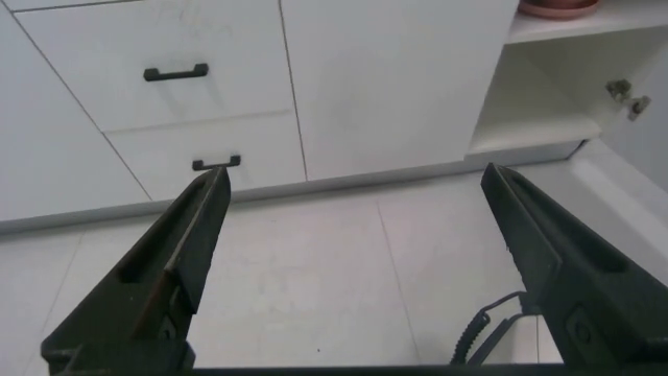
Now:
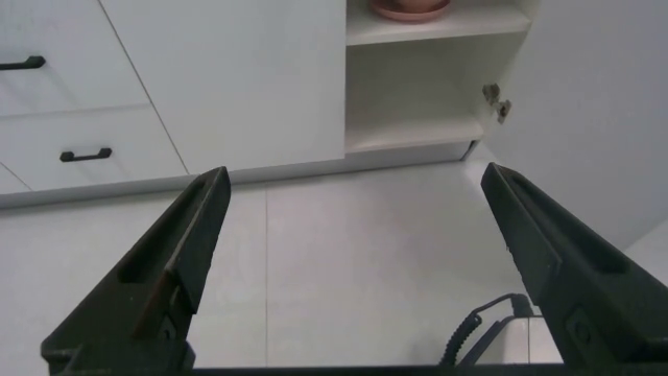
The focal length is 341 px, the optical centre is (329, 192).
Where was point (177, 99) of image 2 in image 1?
[324, 104]
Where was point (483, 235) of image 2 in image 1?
[606, 235]
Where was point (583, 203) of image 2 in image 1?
out of view
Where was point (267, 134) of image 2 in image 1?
[399, 137]
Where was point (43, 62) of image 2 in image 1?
[207, 70]
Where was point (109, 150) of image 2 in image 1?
[238, 158]
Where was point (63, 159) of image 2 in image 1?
[194, 168]
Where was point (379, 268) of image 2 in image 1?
[511, 272]
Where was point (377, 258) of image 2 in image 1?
[506, 261]
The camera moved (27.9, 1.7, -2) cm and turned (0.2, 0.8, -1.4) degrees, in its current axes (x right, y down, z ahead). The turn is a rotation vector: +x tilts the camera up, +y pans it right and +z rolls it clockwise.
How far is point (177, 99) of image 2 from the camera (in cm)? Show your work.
Same point in image 1: (324, 104)
Lens distortion: small
Corrected for the turn = (324, 104) rotated by (-0.2, -0.8, 1.4) degrees = (321, 105)
Shift in x = 321 − 177 = 144 px
Pixels from centre = 321 − 329 = -8 px
Depth = (focal length × move right − pixels from centre × move ahead) / shift = (341 × 27.9 − (-8) × (-2)) / 144 = (9513.9 − 16) / 144 = 9497.9 / 144 = 66.0 cm
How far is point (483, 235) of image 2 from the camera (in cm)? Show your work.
Same point in image 1: (606, 235)
Lens distortion: too large to triangulate
Estimated depth ≈ 83.5 cm
